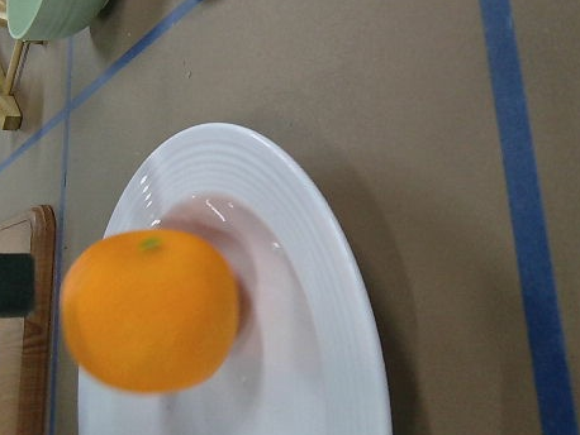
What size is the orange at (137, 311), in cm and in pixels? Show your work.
Real span ≈ 7.4 cm
Edge pixels: (61, 317), (239, 304)
Span in the image = √((239 − 61)² + (317 − 304)²) = 178 px
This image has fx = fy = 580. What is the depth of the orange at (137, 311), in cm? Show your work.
Distance from the camera = focal length × real span / span in the image = 580 × 7.4 / 178 = 24.1 cm
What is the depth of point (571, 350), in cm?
15.5
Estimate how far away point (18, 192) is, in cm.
60.3
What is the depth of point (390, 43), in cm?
22.0
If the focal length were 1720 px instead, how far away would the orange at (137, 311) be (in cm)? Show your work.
Distance from the camera = focal length × real span / span in the image = 1720 × 7.4 / 178 = 71.5 cm
